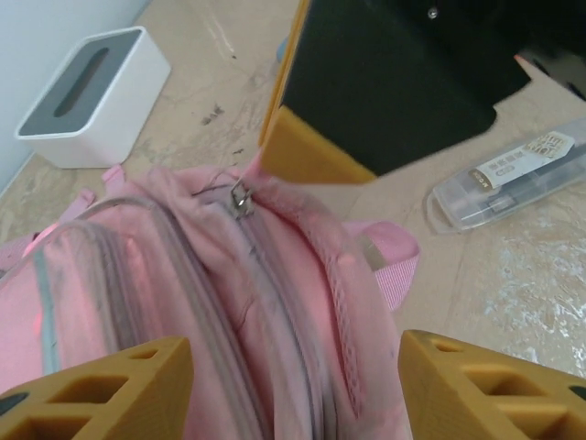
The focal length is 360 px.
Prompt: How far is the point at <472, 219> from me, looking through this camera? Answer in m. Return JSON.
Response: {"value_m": 0.257}

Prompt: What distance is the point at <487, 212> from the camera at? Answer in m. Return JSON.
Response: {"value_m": 0.253}

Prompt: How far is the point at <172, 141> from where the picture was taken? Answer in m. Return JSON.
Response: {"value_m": 0.418}

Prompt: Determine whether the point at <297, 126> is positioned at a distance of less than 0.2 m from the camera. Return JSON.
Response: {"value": true}

